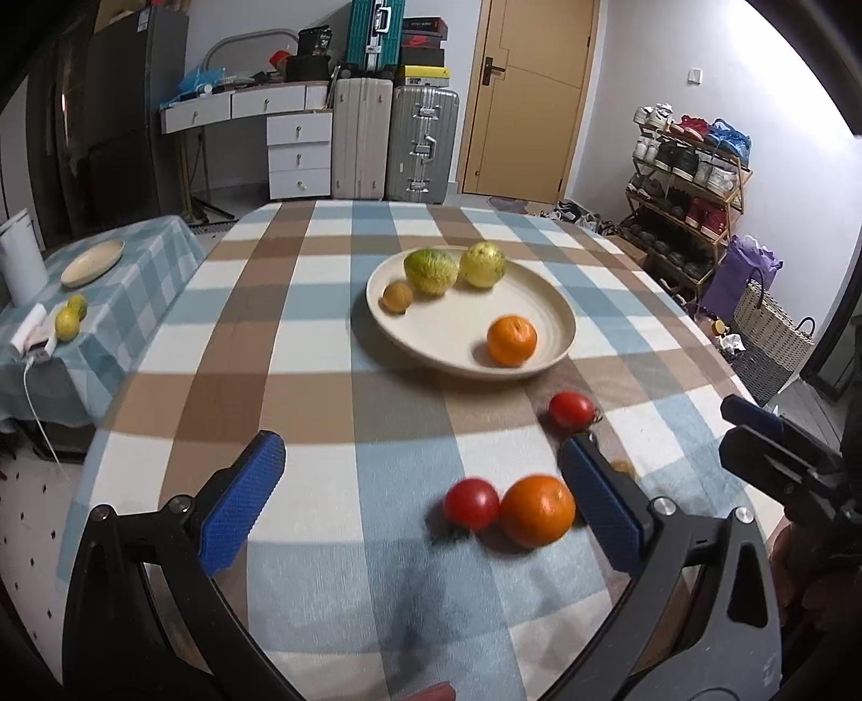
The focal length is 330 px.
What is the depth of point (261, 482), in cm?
8.9
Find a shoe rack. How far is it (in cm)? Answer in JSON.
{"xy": [685, 178], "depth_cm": 107.7}
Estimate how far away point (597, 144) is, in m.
1.990
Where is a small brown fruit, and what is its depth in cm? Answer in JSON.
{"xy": [397, 297], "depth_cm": 29.2}
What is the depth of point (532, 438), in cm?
21.8
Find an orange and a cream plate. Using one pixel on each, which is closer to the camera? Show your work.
Orange: pixel (511, 340), depth ≈ 25.2 cm
Cream plate: pixel (550, 302), depth ≈ 33.2 cm
Compare the depths: 25.2 < 33.2
Closer to the camera: orange
